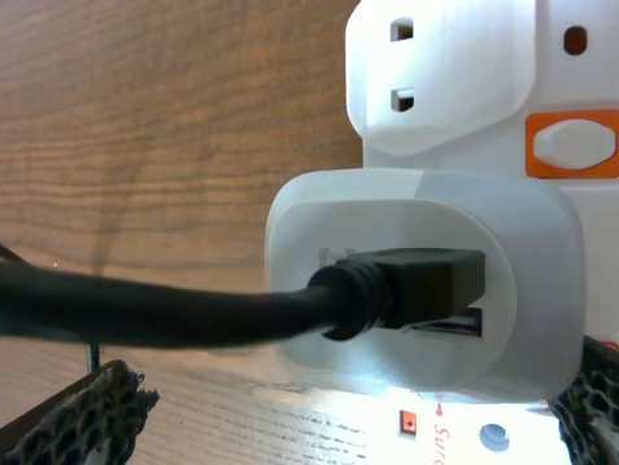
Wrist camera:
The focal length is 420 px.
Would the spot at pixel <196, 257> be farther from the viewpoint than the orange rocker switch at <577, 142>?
yes
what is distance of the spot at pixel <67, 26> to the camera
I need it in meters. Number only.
0.232
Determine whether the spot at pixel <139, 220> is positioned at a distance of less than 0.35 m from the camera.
yes
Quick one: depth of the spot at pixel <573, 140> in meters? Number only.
0.096
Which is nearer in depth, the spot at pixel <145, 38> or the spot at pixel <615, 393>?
spot at pixel <615, 393>
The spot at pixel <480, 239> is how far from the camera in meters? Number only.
0.073
